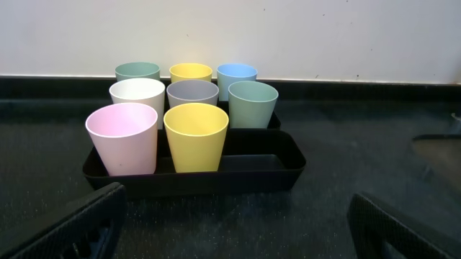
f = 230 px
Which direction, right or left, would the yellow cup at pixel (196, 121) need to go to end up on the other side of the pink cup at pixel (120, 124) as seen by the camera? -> left
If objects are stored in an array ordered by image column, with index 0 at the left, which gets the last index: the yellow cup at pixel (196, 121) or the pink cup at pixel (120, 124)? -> the yellow cup
